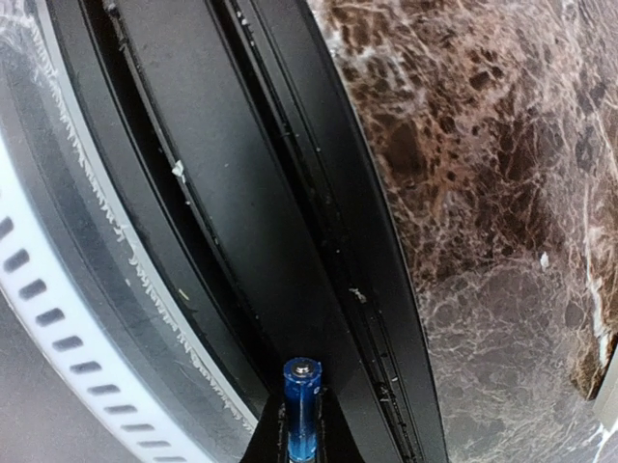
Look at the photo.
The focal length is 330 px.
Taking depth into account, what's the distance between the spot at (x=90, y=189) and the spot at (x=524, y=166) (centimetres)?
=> 10.9
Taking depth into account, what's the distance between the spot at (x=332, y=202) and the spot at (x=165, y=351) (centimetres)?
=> 6.3
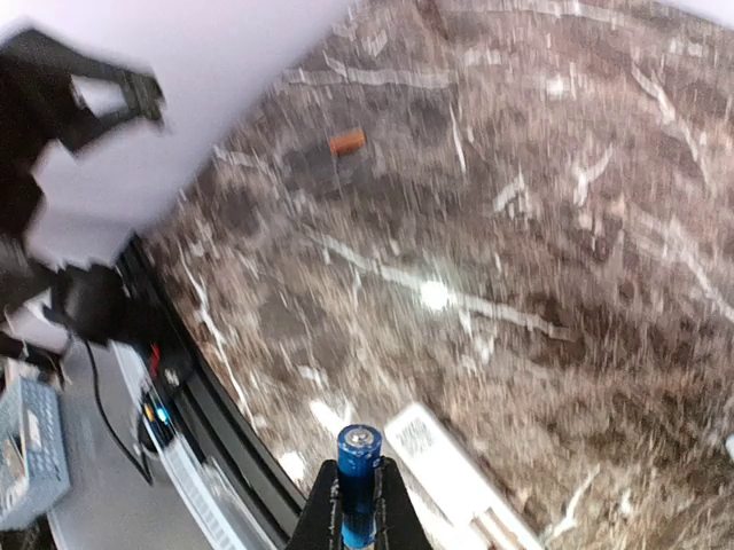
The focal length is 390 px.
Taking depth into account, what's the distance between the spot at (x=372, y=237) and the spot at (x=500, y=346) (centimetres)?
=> 15.7
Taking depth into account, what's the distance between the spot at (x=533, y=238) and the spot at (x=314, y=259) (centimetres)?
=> 20.8
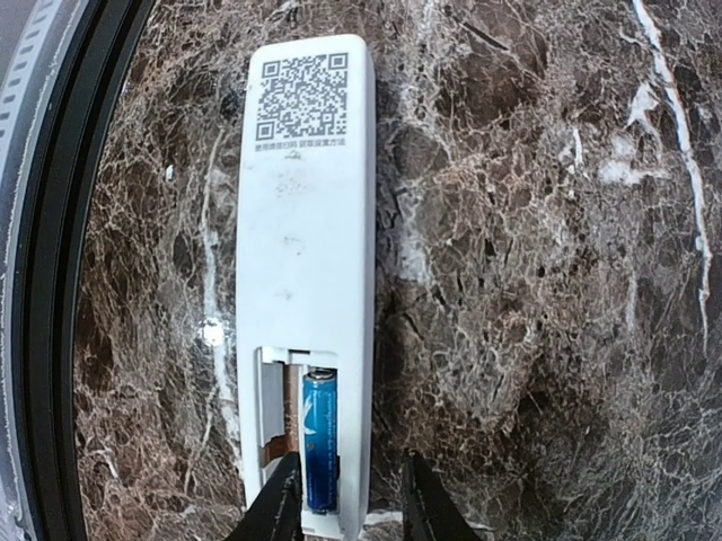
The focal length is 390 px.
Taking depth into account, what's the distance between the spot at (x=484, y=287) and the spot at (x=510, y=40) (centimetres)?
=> 8.3
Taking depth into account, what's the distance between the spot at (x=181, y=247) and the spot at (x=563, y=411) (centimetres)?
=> 13.9
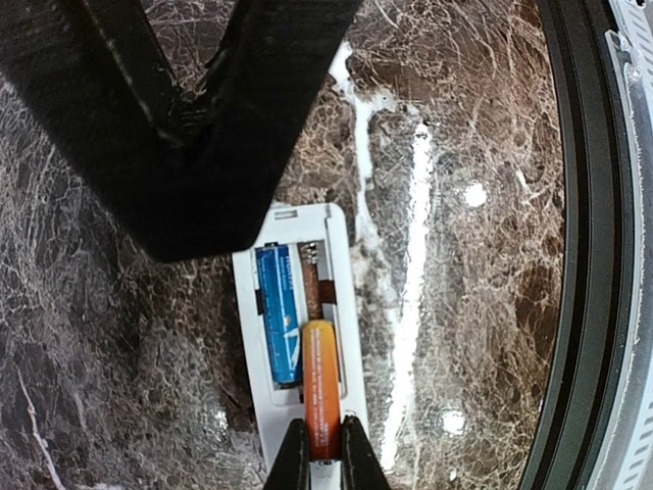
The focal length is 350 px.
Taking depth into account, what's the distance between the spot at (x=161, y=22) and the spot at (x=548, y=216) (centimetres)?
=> 19.4
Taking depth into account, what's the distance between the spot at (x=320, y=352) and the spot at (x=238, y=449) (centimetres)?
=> 6.2
